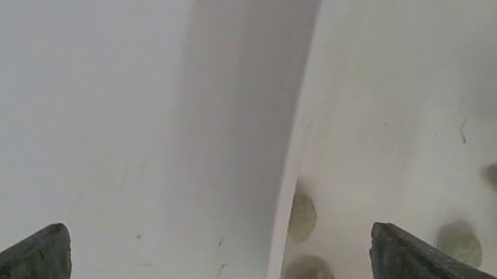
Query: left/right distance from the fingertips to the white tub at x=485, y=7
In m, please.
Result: right: 0.19 m
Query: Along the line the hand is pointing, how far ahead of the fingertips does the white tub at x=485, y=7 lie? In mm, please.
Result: 254 mm
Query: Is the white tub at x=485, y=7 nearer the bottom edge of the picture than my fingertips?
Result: no
